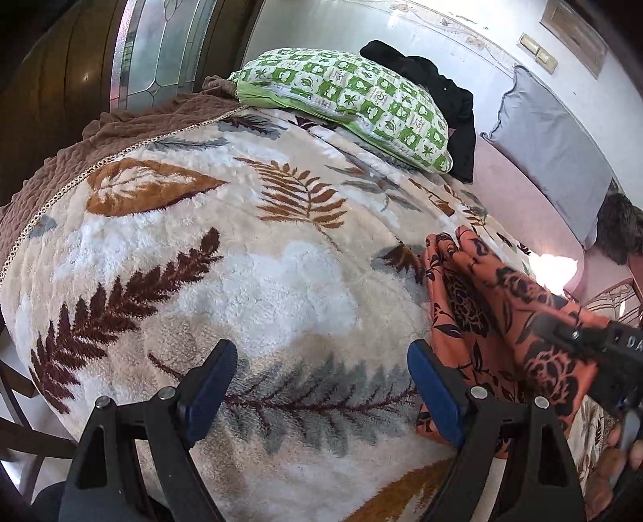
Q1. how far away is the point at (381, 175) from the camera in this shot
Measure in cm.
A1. ~42.4 cm

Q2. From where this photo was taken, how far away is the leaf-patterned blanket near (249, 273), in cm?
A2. ~18.4 cm

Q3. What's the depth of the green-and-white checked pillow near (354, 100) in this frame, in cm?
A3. ~39.3 cm

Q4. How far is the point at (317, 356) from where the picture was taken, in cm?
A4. ~16.1 cm

